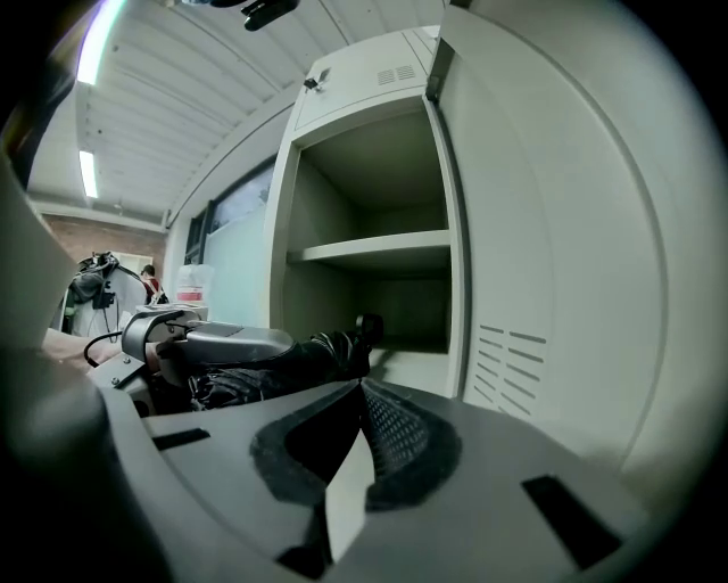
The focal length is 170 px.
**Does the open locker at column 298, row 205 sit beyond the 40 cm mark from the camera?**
no

